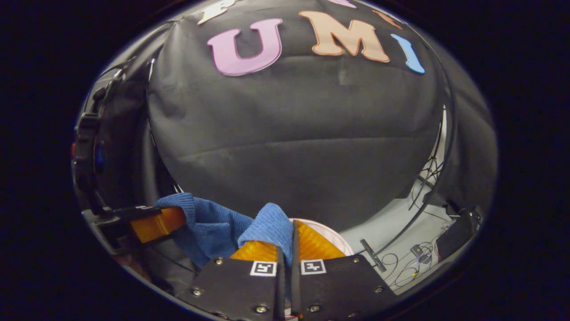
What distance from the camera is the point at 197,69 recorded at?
0.334 meters

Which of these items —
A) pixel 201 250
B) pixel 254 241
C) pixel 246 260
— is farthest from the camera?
pixel 201 250

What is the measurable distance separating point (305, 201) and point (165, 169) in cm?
68.1

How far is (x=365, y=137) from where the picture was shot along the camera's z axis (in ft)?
1.523

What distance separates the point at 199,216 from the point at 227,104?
0.454 meters

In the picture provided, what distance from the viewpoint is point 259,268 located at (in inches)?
2.32

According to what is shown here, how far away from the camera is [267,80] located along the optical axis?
0.399 meters

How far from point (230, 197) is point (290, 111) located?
493mm

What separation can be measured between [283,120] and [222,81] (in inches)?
11.53

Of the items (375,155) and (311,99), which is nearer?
(311,99)

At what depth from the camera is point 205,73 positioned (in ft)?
1.177

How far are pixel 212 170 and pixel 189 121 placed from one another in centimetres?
24.2

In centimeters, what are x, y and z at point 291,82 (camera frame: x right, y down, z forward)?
(1.6, -30.3, 39.9)

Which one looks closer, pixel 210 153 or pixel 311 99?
pixel 311 99

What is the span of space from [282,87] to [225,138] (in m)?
0.293

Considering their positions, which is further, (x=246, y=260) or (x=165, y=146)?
(x=165, y=146)

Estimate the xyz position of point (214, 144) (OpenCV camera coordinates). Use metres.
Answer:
(-0.274, -0.084, 0.490)

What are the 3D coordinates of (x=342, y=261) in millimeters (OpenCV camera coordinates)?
(33, 65, 60)

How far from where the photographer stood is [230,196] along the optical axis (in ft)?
1.980

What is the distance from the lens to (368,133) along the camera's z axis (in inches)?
17.99

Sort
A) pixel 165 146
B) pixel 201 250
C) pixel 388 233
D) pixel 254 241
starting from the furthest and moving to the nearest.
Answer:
pixel 388 233 > pixel 165 146 > pixel 201 250 > pixel 254 241

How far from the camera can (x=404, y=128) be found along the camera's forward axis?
0.429 meters

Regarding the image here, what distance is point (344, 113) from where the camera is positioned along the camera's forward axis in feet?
1.415
